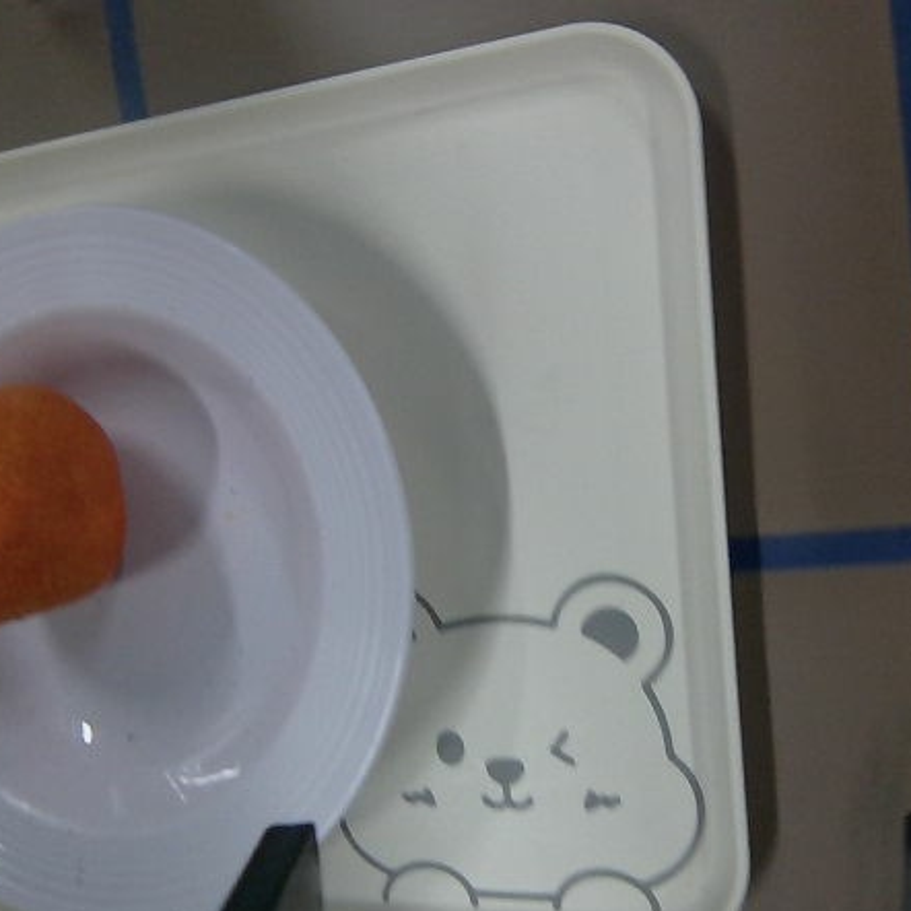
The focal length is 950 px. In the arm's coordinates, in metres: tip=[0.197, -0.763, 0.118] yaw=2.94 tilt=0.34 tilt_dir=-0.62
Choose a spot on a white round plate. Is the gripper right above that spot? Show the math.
White round plate: pixel (97, 753)
Going straight down, the gripper lands at: (701, 720)
Offset right in the picture ≈ -0.202 m
Offset up in the picture ≈ -0.019 m
Picture right, in the arm's axes = (cos(yaw), sin(yaw)) = (cos(2.94), sin(2.94)) = (-0.980, 0.200)
Picture up, in the arm's axes = (-sin(yaw), cos(yaw)) = (-0.200, -0.980)
Move = offset right × picture right + offset up × picture up = -0.202 × (-0.980, 0.200) + (-0.019) × (-0.200, -0.980) = (0.202, -0.022) m
Target = tip + move = (0.197, -0.763) + (0.202, -0.022) = (0.399, -0.785) m
Length of the move = √(0.202² + (-0.022)²) = 0.203 m
Lined up (within 0.02 m)? 0.203 ≥ 0.02, so no
